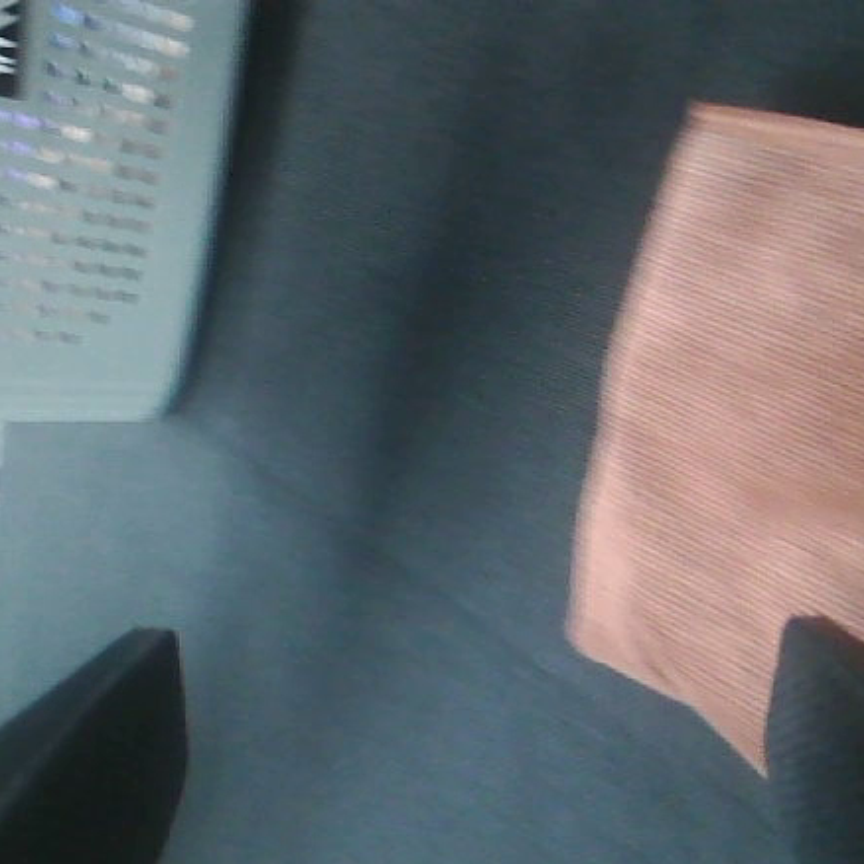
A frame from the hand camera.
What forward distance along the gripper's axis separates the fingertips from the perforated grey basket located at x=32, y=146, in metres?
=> That'd be 0.248 metres.
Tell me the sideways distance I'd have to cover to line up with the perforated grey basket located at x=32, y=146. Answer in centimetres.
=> Just about 14.1 centimetres left.
